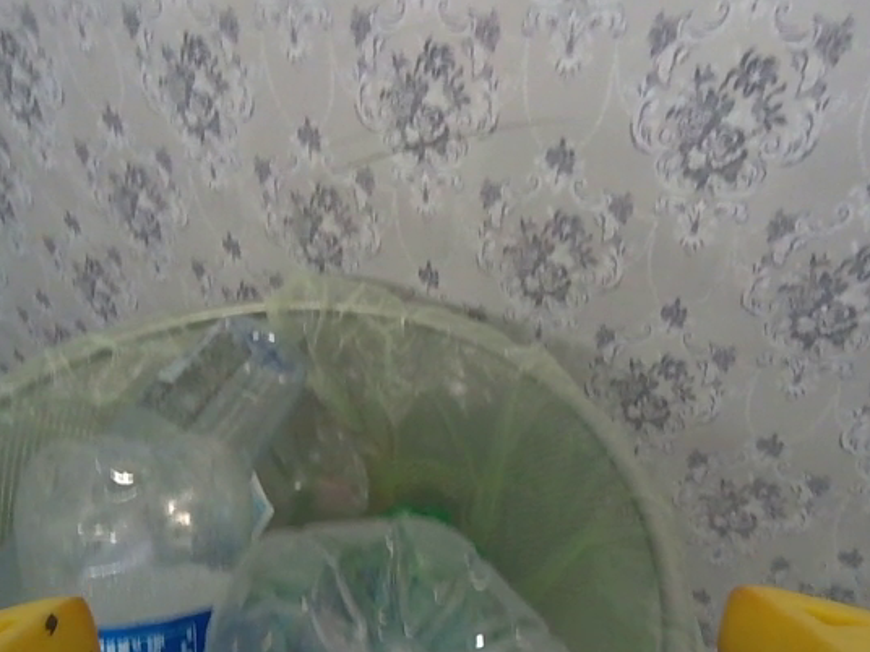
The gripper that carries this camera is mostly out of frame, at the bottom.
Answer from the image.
(1) Would you say the bin at pixel (476,424) is less than 0.3 meters from the gripper's fingertips? Answer in JSON.
Solution: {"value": true}
